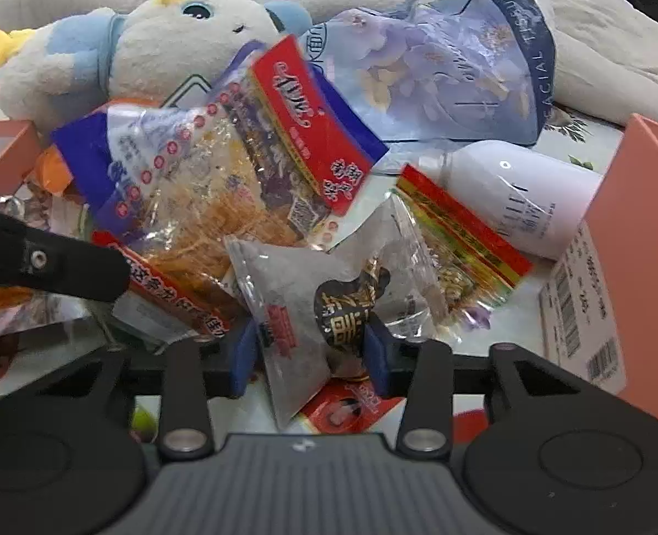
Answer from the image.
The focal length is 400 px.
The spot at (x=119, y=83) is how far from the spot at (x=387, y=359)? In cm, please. 24.4 cm.
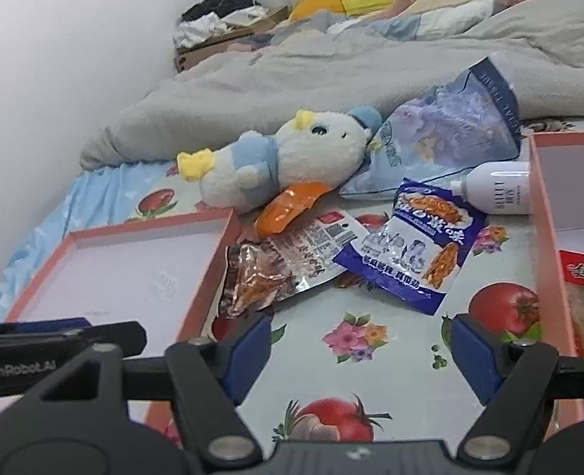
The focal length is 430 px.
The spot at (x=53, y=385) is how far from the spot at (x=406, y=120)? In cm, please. 52.6 cm.
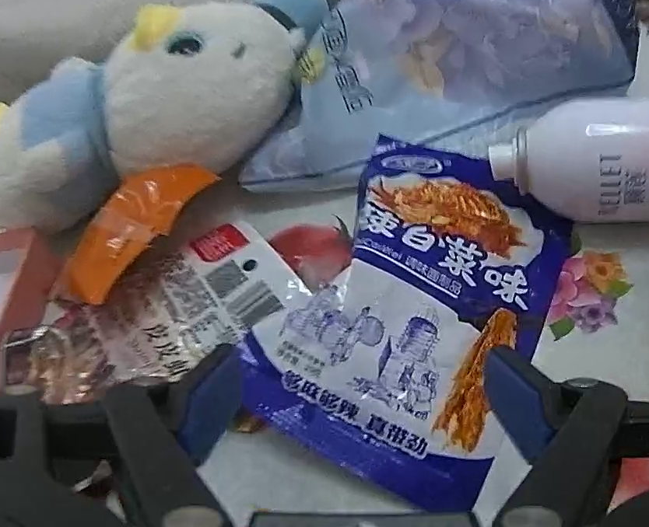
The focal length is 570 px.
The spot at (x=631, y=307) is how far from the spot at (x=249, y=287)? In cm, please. 17.9 cm.
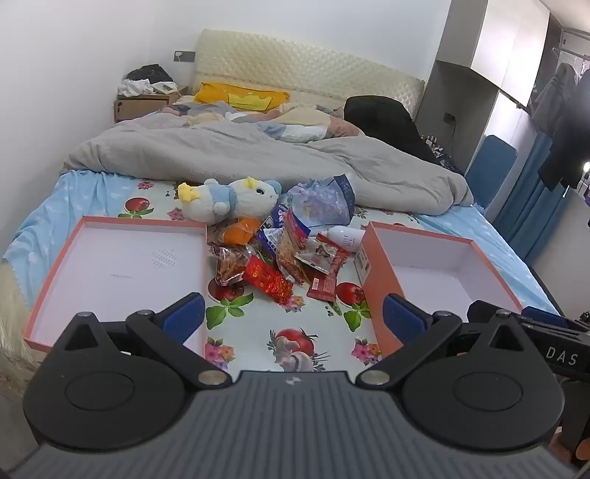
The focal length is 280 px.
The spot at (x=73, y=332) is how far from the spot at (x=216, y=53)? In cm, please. 216.1 cm.
